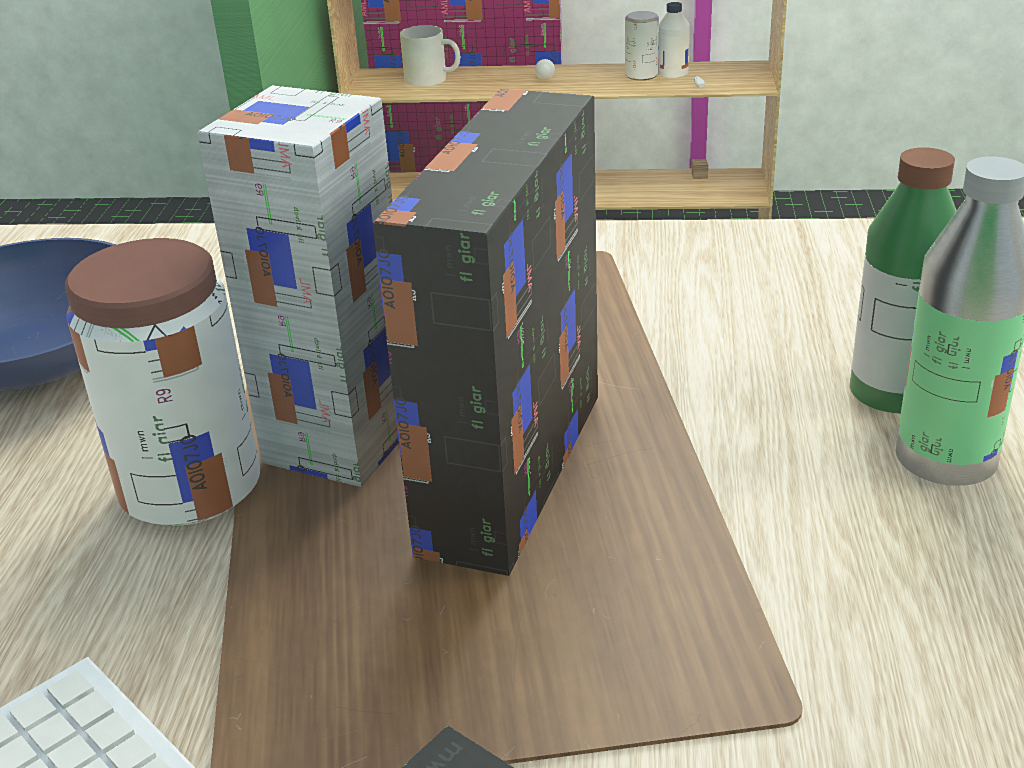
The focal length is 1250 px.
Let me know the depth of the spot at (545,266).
26 inches
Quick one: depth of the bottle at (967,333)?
26 inches
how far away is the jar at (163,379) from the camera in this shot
26 inches
